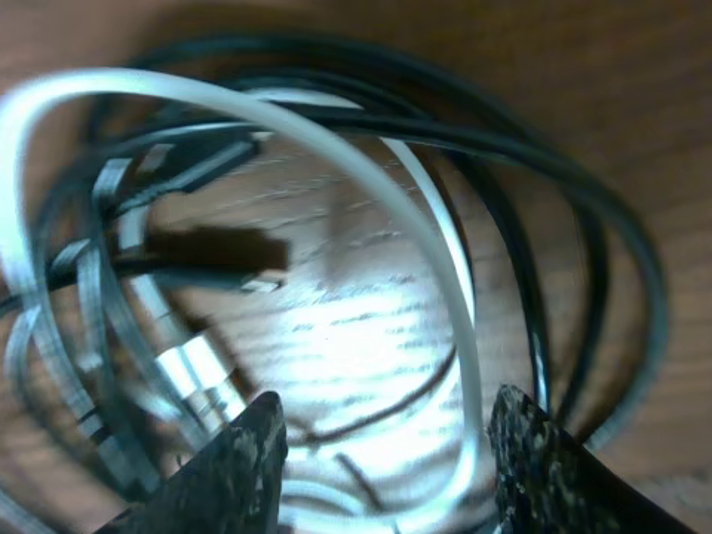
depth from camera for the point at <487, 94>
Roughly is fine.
I'd estimate 4 in.

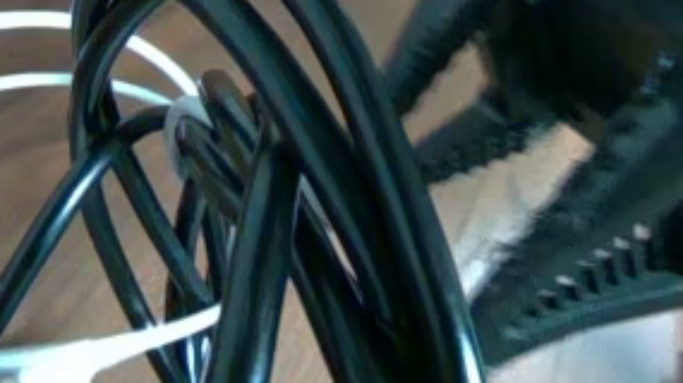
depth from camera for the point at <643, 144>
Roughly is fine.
I'd estimate 5 in.

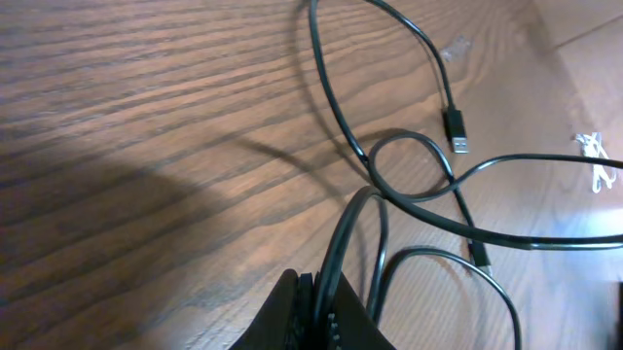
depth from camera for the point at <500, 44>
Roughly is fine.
I'd estimate 18 in.

